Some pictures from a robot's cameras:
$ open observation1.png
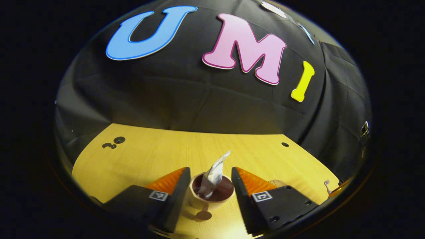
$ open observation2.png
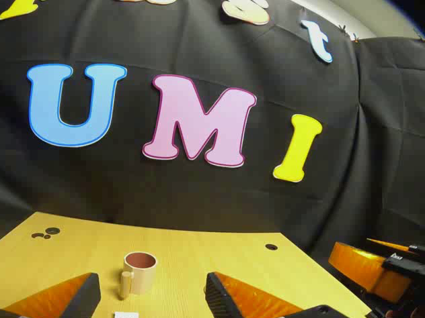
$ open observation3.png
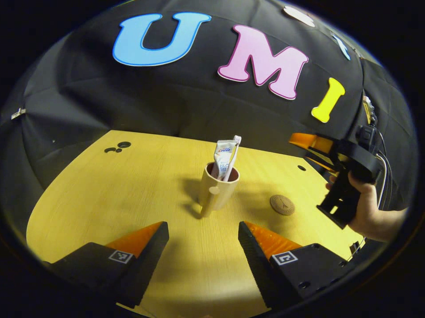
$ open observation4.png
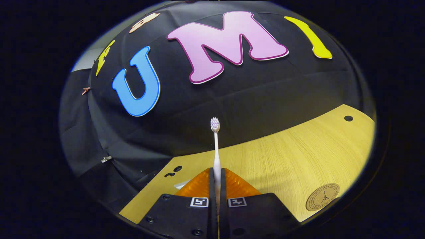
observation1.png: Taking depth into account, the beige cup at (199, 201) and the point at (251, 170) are 9.6in apart.
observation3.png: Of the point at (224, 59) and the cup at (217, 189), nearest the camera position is the cup at (217, 189).
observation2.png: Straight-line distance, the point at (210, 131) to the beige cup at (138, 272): 20.7in.
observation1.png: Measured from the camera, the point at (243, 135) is 21.2in away.
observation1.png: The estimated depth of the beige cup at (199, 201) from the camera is 4.9in.
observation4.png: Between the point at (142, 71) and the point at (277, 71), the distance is 19.3in.
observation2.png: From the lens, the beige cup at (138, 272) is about 15.0in away.
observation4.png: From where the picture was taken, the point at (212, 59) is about 10.8in away.
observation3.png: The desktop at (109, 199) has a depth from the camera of 10.0in.
